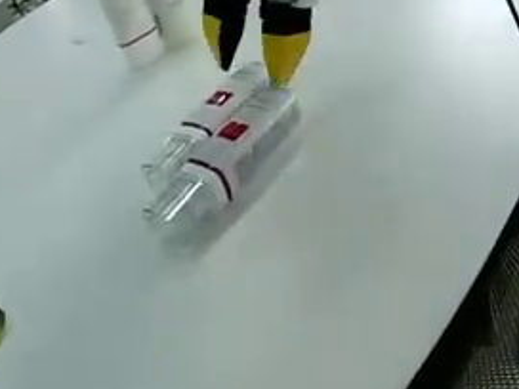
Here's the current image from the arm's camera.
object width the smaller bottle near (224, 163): 3.8 centimeters
